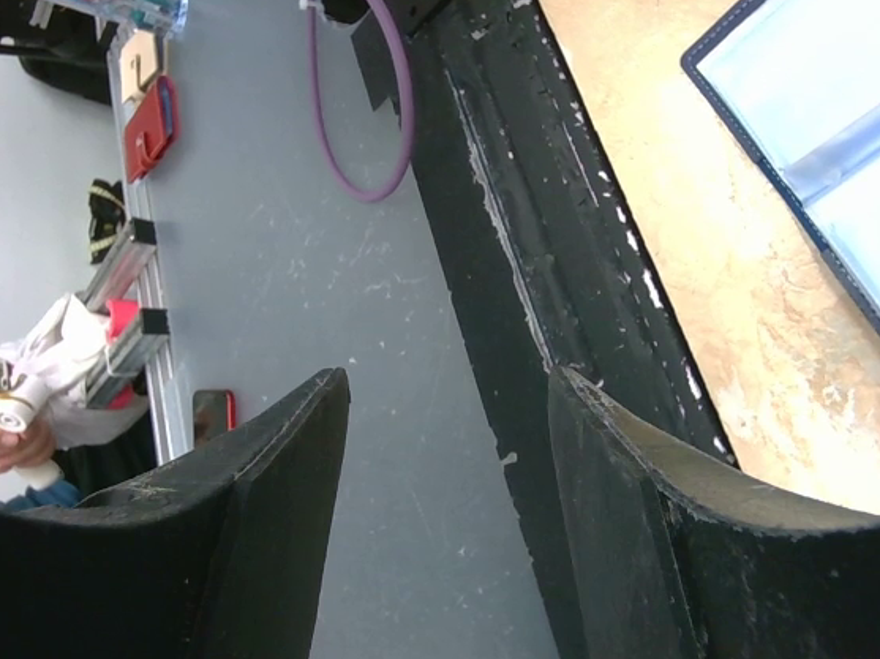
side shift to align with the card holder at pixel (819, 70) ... 12.9 cm to the right
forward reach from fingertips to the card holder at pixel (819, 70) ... 11.7 cm
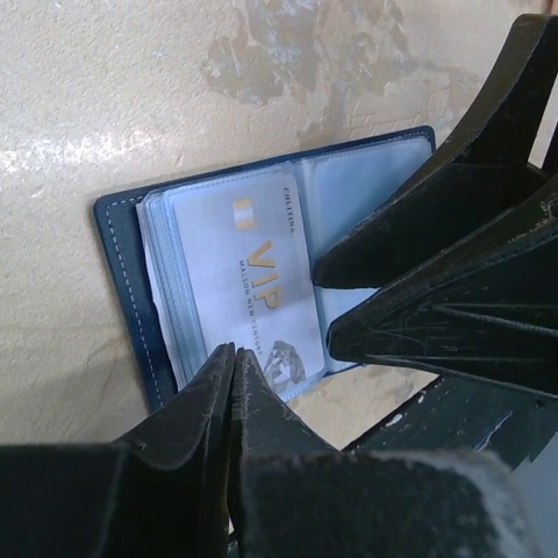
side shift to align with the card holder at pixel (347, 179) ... 4.6 cm to the right
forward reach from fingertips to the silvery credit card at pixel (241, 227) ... 4.5 cm
